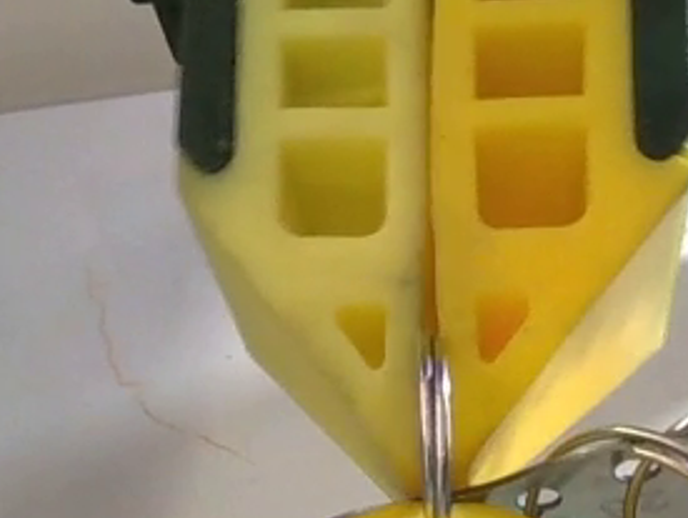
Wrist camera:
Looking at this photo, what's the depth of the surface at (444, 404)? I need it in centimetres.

8.6

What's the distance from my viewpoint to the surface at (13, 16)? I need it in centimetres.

74.8

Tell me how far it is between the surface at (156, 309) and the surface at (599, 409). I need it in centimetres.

22.2

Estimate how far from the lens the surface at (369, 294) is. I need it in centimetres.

9.0

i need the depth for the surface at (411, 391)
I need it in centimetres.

8.8

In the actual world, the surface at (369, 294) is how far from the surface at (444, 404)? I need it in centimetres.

1.2

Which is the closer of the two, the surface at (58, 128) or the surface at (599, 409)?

surface at (599, 409)

